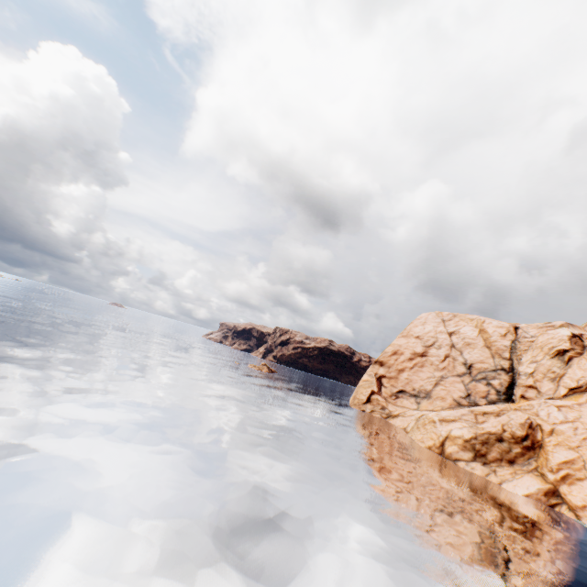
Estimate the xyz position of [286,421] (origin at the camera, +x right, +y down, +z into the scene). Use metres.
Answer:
(-0.79, 14.77, 33.88)

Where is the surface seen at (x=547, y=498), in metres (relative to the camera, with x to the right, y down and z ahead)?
(26.21, 21.18, 30.33)

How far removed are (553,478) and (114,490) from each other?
41695mm

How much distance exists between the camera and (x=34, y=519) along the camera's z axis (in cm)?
1046

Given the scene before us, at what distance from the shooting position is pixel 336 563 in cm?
1262

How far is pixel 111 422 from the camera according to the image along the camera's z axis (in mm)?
20312

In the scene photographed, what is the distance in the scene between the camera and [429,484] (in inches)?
1029

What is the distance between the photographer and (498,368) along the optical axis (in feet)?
192

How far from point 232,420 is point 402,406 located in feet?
152

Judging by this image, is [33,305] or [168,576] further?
[33,305]

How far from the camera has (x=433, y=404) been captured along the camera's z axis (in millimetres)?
60406

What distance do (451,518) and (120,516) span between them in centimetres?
2100

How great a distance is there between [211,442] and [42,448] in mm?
10031

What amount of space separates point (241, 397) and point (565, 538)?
33.1 m

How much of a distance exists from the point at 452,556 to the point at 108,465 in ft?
61.6

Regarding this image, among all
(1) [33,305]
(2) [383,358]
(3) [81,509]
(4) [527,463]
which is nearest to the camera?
(3) [81,509]

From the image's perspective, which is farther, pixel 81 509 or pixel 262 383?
pixel 262 383

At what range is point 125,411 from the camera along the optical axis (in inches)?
902

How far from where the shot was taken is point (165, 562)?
10.2 m

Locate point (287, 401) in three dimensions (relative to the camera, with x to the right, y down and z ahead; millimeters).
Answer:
(-943, 17040, 46406)

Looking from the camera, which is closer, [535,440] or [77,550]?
[77,550]

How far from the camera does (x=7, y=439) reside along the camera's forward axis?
1477 cm

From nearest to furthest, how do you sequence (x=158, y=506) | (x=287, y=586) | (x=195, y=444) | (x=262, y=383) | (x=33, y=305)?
(x=287, y=586)
(x=158, y=506)
(x=195, y=444)
(x=262, y=383)
(x=33, y=305)
